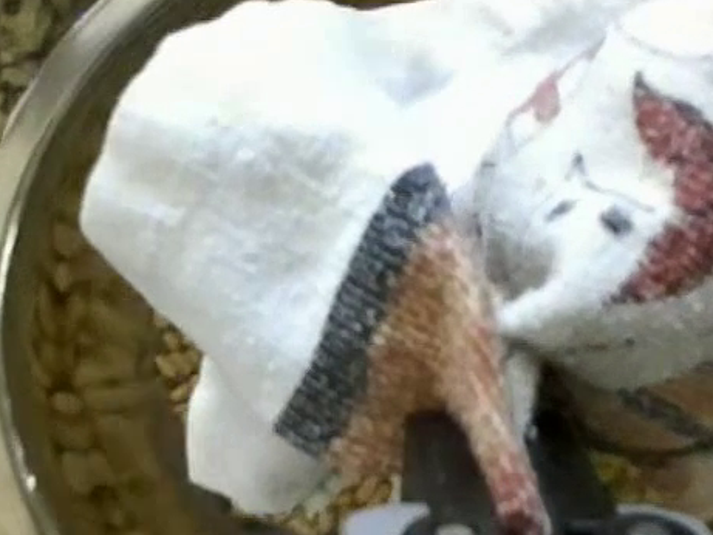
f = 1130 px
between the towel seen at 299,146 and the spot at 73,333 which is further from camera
the spot at 73,333
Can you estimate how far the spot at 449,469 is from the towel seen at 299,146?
4.6cm
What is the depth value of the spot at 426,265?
14.7cm
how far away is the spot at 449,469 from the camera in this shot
14.6cm
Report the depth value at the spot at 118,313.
32.3cm
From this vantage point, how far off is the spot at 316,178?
14.9cm
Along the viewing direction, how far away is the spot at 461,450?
15.1cm
